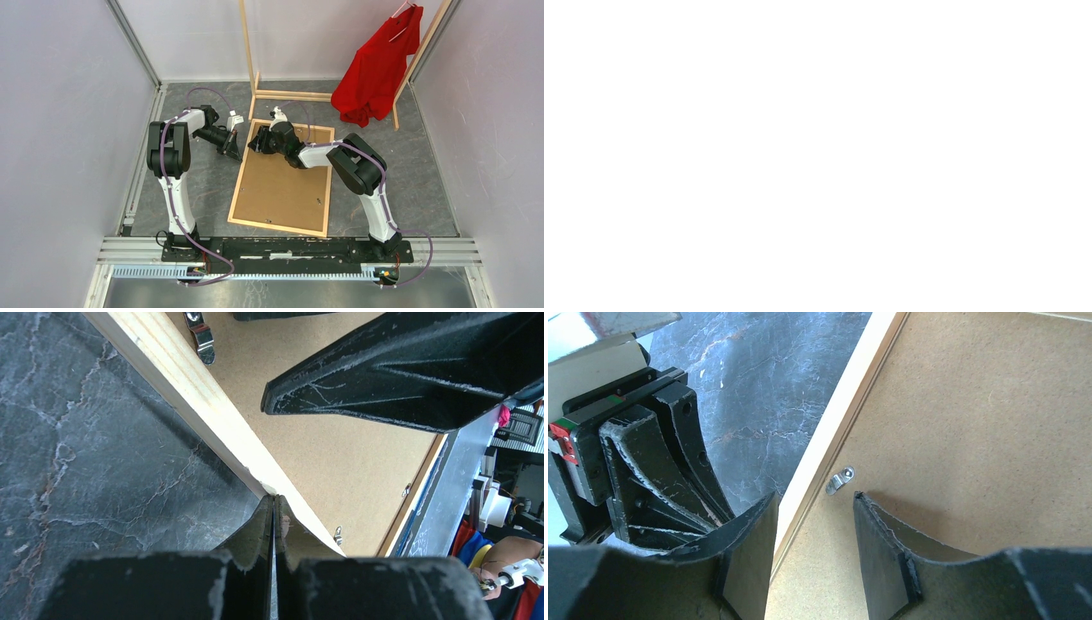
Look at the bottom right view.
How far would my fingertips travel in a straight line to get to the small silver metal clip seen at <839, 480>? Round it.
Roughly 3 centimetres.
